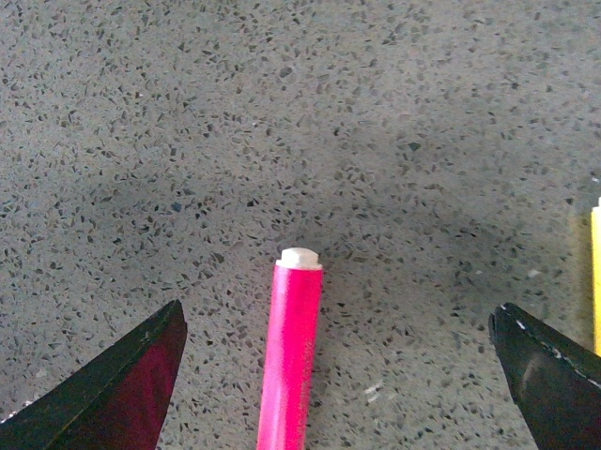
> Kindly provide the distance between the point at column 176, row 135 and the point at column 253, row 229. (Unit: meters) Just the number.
0.044
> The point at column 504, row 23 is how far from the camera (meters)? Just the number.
0.124
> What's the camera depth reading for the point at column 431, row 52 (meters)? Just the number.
0.126
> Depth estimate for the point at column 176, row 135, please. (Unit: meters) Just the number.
0.135
